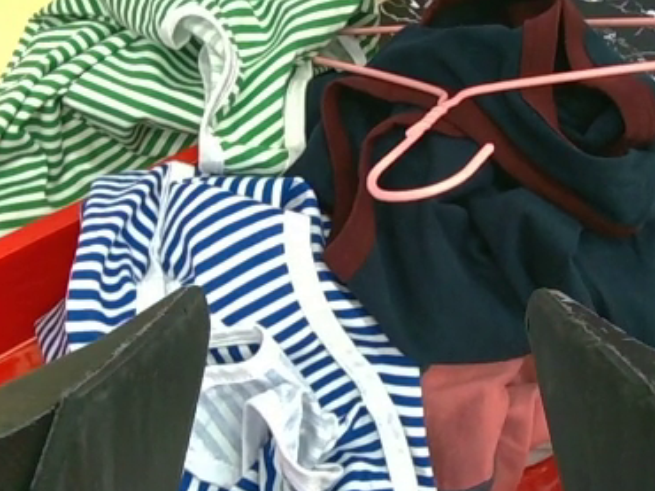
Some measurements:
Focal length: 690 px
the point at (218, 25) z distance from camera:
16 inches
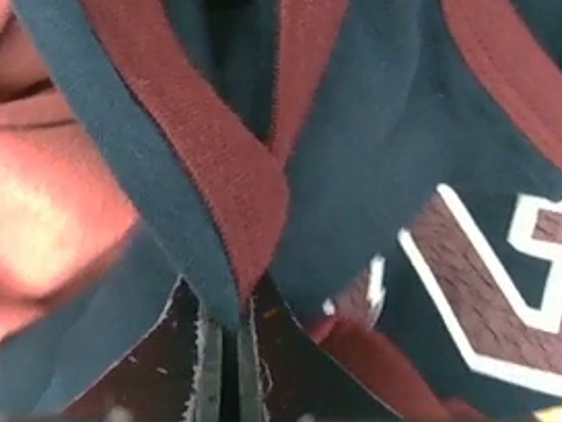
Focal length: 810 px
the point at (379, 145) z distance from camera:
8 inches
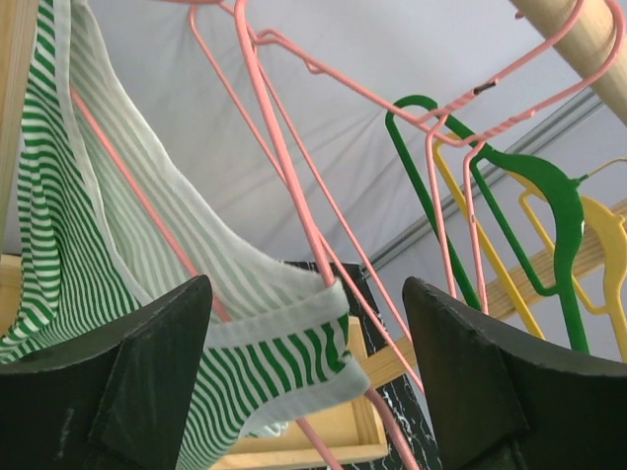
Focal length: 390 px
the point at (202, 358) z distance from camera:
8 inches
